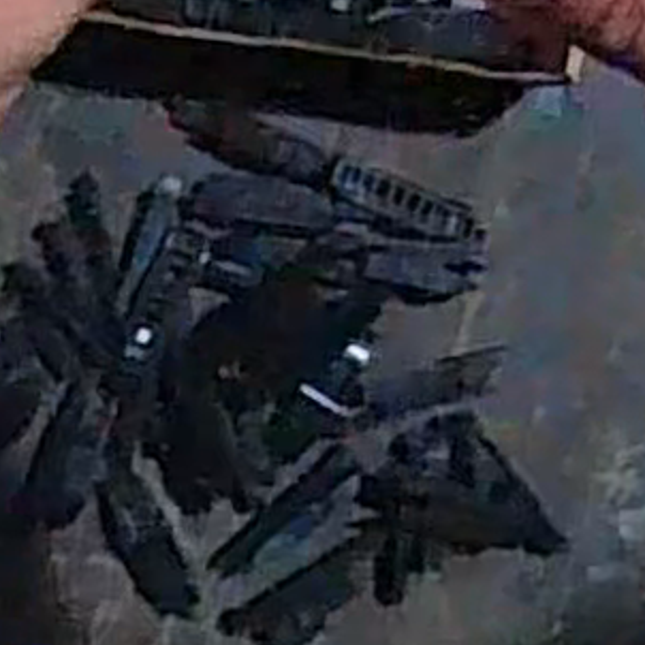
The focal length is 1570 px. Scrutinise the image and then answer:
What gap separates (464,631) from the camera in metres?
0.781

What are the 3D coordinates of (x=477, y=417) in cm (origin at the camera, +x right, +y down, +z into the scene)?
(7.5, 4.6, 76.1)

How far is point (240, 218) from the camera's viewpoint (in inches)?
28.79

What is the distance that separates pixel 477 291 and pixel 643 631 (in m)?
0.191

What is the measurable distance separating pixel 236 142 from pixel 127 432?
0.148 m

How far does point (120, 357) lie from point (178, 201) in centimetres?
7.9

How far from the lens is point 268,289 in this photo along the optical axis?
29.06 inches

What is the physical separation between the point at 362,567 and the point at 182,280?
0.168 m

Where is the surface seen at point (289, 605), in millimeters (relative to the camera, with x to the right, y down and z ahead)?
(-16, 139, 771)

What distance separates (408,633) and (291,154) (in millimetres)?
245

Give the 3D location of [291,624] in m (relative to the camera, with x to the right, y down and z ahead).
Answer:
(-0.015, 0.149, 0.773)

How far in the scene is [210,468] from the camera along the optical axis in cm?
75.4

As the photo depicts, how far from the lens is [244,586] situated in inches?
30.16

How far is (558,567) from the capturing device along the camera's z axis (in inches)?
30.49

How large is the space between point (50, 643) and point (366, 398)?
19.7cm

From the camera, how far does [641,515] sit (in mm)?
777

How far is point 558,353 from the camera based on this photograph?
762mm

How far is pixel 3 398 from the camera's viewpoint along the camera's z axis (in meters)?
0.747
